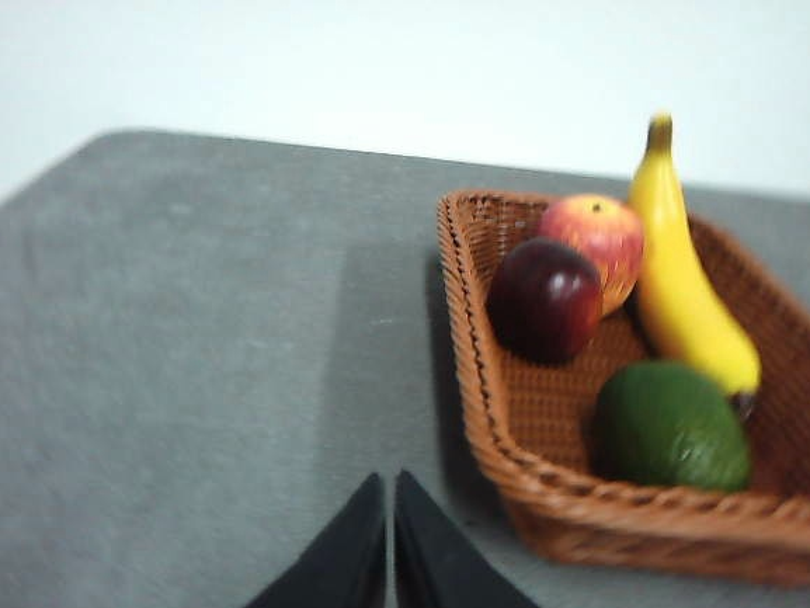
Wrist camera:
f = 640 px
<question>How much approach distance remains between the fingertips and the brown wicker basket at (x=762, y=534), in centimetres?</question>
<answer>About 6.7 centimetres.</answer>
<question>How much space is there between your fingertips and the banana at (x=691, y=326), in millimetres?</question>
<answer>277 millimetres.</answer>
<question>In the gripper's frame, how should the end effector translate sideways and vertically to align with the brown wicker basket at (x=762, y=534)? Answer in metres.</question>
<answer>Shift 0.119 metres right and 0.061 metres down.</answer>
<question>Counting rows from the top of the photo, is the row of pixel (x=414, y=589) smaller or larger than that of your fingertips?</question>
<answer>The row number is larger for pixel (x=414, y=589).</answer>
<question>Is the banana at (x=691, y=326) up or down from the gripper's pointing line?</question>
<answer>The gripper should go down.</answer>
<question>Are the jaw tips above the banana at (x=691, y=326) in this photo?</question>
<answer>No.</answer>
